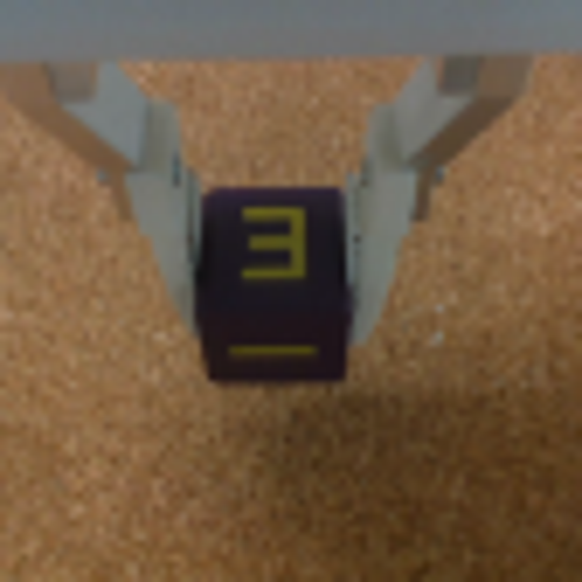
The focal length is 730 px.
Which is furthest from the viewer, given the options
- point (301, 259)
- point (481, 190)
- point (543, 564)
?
point (481, 190)

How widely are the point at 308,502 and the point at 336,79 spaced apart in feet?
0.67

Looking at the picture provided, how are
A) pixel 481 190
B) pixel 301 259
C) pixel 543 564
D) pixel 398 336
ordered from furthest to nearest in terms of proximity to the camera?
pixel 481 190 → pixel 398 336 → pixel 543 564 → pixel 301 259

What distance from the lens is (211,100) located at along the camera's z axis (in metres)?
0.34

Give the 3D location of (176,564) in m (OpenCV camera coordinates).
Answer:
(-0.036, 0.080, 0.216)

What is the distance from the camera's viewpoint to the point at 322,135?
324 mm

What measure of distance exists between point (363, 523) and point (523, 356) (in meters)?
0.08

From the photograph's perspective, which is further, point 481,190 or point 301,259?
point 481,190

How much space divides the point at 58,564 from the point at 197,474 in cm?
4.7

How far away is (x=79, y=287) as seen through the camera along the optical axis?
280 mm

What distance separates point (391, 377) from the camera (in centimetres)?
25.0

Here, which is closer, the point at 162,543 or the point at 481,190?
the point at 162,543

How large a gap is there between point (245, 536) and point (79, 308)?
4.30 inches

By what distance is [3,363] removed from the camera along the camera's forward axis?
0.858 feet

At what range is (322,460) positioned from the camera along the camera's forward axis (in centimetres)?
23.3

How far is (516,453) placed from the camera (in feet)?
0.76

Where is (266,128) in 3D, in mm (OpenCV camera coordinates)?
(-14, -74, 328)

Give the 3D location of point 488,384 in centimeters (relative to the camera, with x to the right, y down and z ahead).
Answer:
(6.4, 3.1, 24.7)

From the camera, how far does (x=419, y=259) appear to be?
0.919 feet

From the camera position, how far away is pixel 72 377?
0.840 ft

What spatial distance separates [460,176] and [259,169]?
85mm

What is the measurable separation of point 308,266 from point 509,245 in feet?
0.45

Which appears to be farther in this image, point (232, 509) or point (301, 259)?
point (232, 509)
